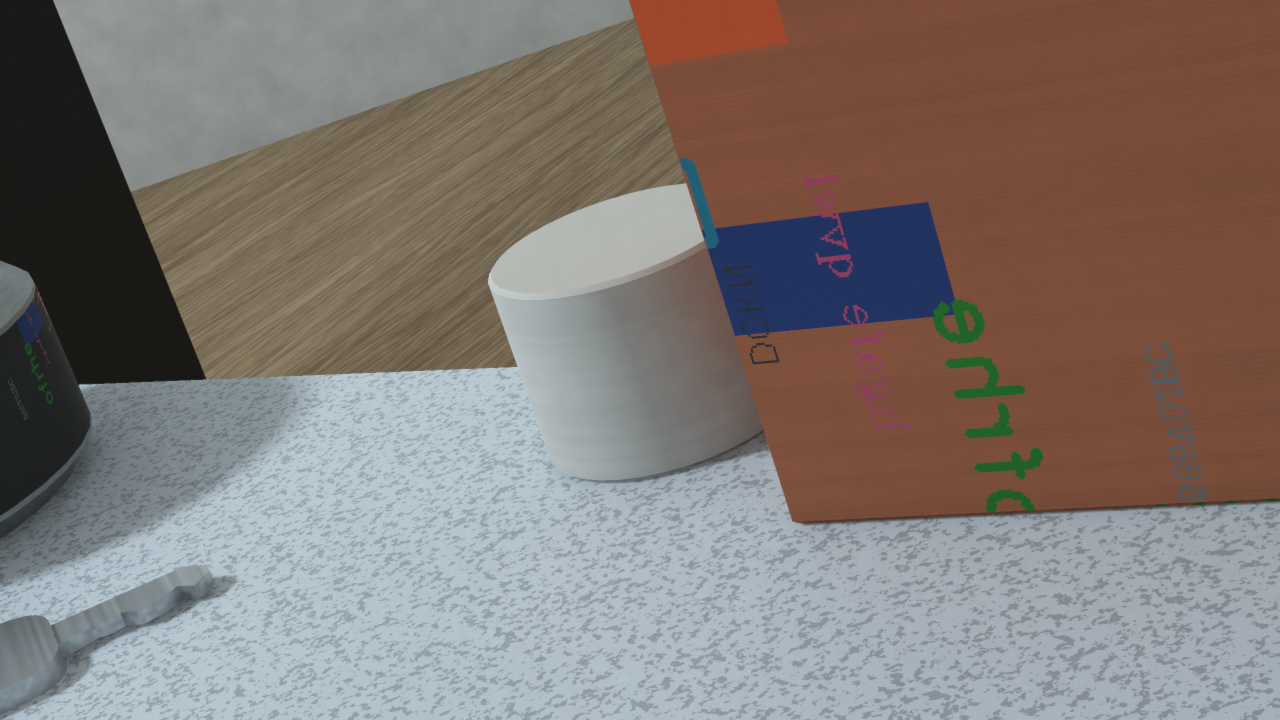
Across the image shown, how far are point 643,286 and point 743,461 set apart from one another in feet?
0.09

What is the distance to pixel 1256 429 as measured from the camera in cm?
26.3

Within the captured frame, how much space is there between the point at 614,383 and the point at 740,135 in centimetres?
5.6

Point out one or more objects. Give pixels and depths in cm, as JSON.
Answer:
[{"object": "cylinder", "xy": [625, 339], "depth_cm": 31.8}]

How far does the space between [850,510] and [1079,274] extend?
0.05 meters

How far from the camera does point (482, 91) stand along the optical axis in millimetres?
3633

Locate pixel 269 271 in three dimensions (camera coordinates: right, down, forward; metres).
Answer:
(-0.486, -0.116, 3.070)

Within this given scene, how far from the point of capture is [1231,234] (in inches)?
10.00

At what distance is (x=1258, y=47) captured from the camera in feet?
0.80

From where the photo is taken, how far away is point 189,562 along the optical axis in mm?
350

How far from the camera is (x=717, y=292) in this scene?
320 mm

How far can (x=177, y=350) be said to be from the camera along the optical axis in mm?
1913

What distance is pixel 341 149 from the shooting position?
356.5 centimetres

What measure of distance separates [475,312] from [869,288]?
2392 mm

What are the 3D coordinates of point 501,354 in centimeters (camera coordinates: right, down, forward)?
(-14.8, -0.6, 250.4)

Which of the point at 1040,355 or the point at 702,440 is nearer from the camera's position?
the point at 1040,355

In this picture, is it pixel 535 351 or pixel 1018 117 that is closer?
pixel 1018 117

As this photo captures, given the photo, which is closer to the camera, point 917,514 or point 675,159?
point 917,514
